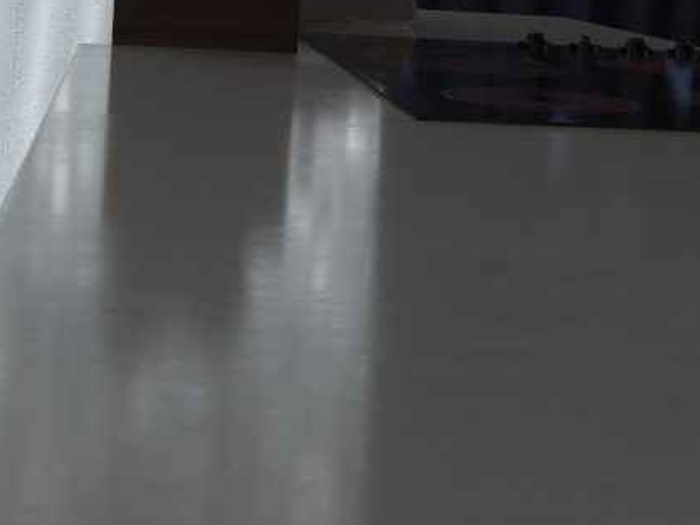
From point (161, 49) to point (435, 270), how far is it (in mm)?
893

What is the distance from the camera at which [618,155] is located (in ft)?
2.80

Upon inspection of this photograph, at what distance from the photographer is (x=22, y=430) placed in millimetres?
349

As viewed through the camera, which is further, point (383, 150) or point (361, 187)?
point (383, 150)

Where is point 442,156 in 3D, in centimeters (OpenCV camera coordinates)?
(5, -6, 81)

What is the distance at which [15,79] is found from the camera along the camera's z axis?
3.08 m

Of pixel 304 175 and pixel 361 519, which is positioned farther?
pixel 304 175

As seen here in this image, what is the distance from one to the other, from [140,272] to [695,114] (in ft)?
2.13

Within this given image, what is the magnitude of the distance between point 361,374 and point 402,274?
0.40ft

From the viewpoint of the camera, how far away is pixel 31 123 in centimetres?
316

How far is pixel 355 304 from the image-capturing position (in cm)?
48

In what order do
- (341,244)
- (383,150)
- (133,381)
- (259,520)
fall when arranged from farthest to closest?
(383,150)
(341,244)
(133,381)
(259,520)

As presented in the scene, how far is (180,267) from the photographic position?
515 millimetres

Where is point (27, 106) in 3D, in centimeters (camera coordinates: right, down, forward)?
(-68, -33, 314)

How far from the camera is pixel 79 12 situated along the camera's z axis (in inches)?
122

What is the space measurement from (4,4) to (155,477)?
9.44 ft

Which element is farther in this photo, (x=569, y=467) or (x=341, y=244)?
(x=341, y=244)

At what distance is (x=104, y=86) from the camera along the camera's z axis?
3.43 ft

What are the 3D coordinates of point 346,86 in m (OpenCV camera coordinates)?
(0.00, -0.14, 1.15)

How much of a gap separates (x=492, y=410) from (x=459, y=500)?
0.06 m

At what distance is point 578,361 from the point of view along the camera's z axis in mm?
428

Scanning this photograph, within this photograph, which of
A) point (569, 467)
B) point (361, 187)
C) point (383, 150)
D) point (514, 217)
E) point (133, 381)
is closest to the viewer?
point (569, 467)

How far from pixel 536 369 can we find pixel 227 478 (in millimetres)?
120
